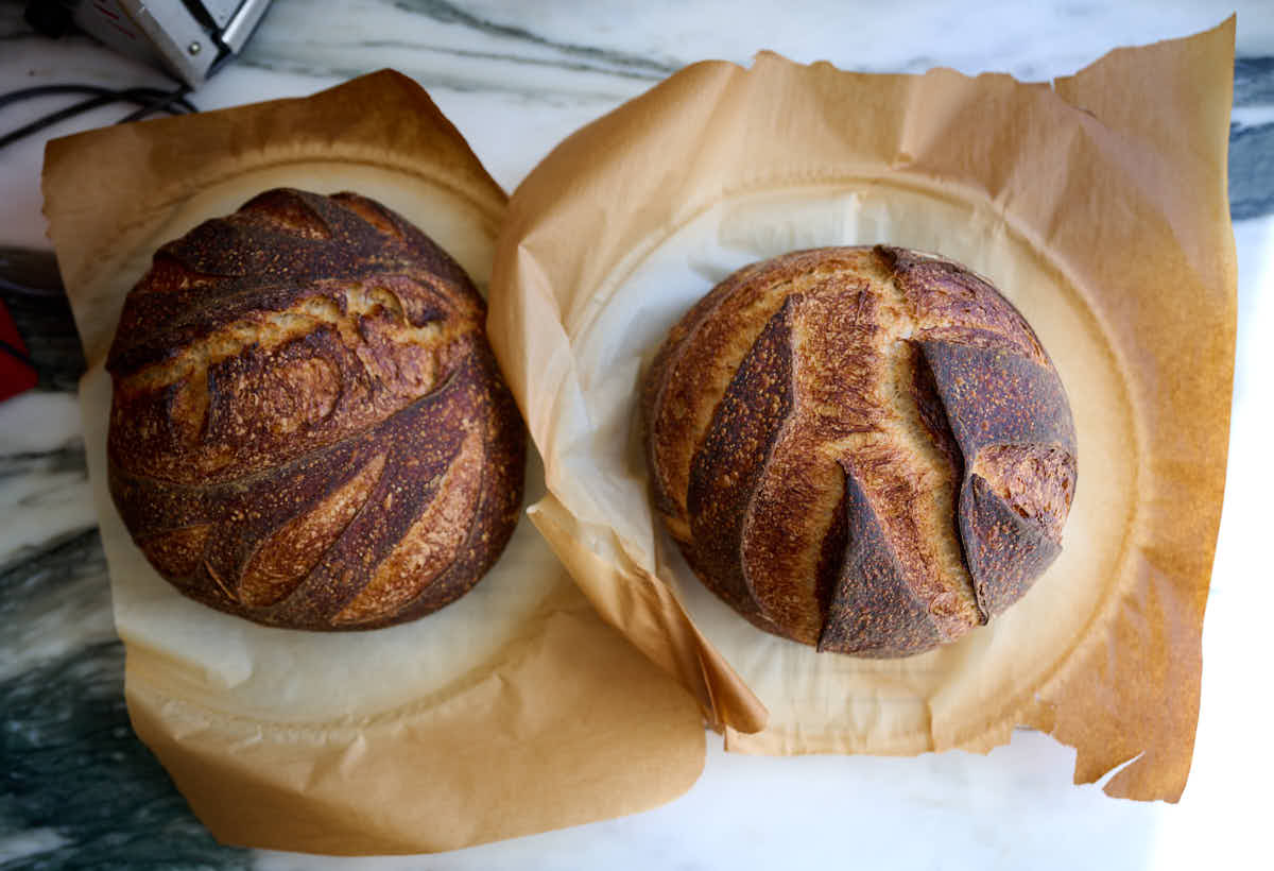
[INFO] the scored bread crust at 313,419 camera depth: 45.0 cm
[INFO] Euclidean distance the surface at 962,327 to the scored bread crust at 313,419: 29.4 cm
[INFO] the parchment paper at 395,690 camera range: 53.2 cm
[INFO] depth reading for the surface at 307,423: 44.9 cm
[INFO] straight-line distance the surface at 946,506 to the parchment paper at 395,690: 29.8 cm
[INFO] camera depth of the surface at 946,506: 43.6 cm
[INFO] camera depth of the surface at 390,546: 46.7 cm
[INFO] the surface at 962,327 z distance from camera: 45.2 cm
